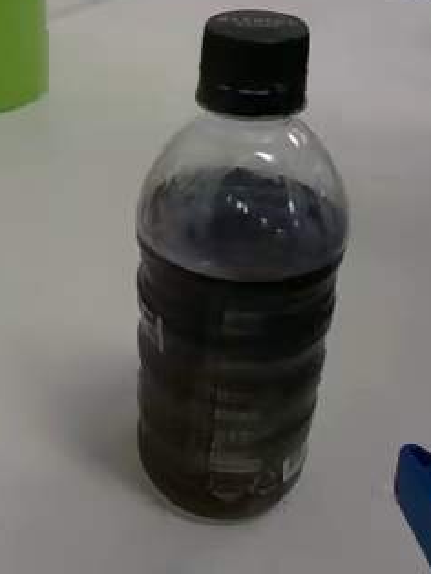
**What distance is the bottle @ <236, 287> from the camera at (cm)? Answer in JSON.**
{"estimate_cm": 21.5}

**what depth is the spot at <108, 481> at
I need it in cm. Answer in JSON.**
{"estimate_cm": 29.0}

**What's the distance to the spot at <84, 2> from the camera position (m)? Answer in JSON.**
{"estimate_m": 0.825}

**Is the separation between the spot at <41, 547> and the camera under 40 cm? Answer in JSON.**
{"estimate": true}

